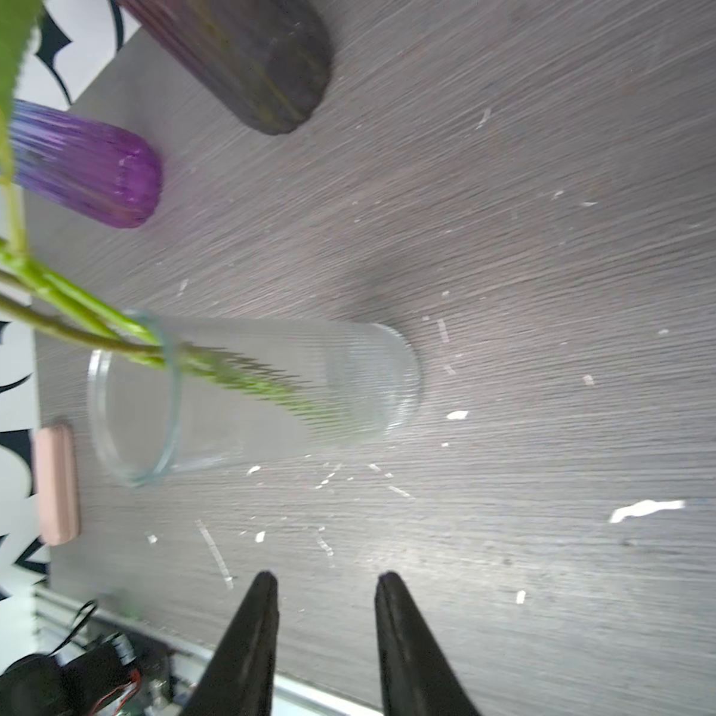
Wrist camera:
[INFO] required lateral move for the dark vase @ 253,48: Left.
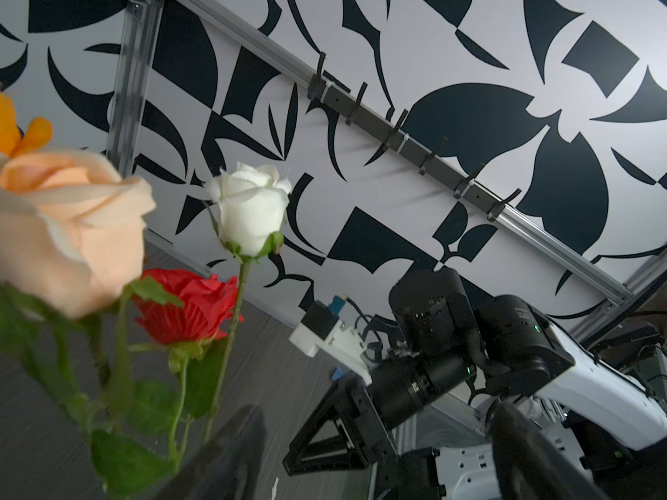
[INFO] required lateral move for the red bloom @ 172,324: Left.
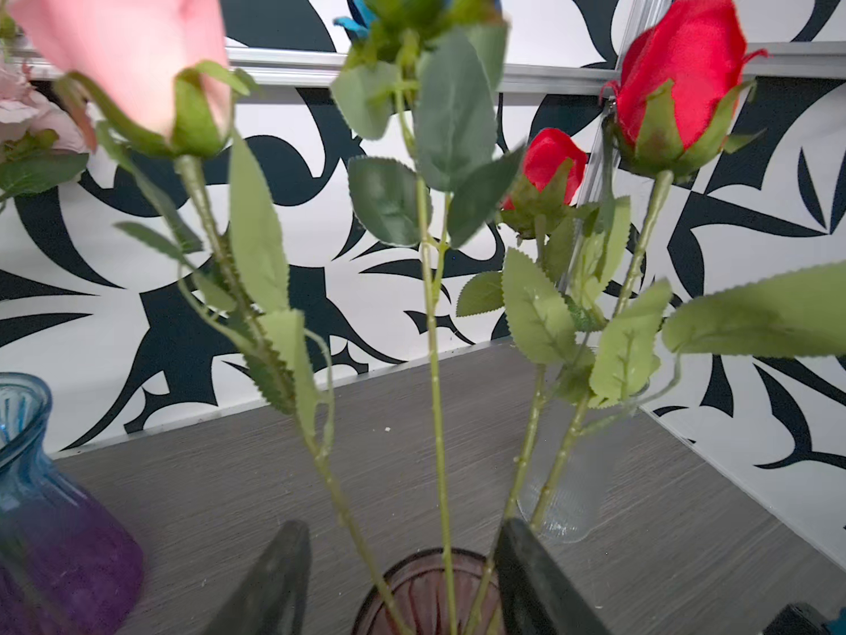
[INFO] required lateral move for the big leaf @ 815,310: Right.
